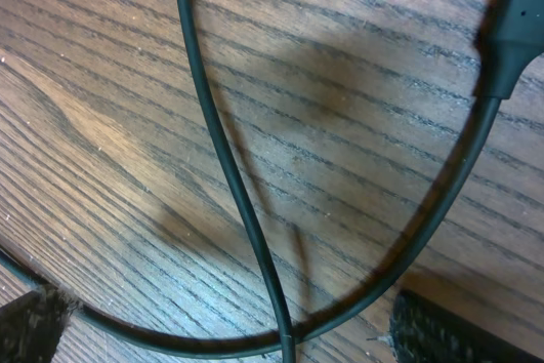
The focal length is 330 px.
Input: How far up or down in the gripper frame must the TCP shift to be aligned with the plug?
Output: 2.8 inches up
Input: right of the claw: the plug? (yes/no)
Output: yes
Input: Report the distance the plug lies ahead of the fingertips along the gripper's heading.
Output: 0.4 inches
